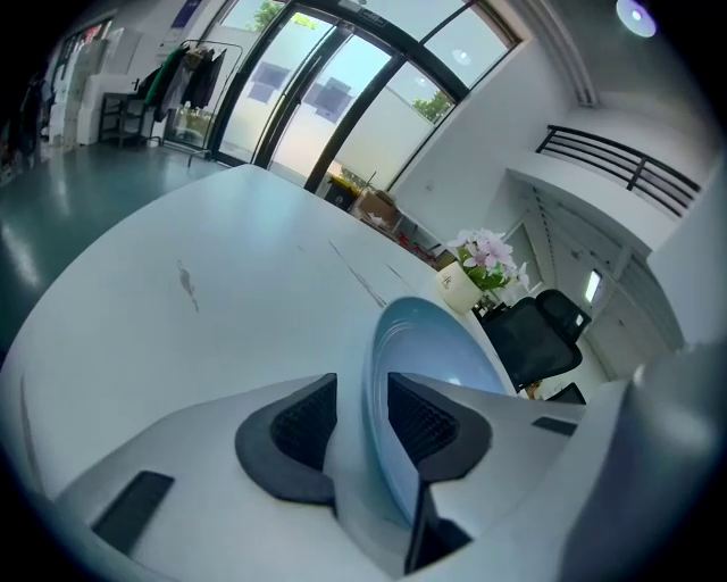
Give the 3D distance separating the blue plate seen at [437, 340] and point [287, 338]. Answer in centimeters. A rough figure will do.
~14 cm.
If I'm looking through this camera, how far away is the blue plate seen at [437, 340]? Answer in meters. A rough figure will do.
~0.16 m.
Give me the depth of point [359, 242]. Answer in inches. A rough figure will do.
~12 in.
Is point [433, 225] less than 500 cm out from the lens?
Yes.
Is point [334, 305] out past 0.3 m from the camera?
No.
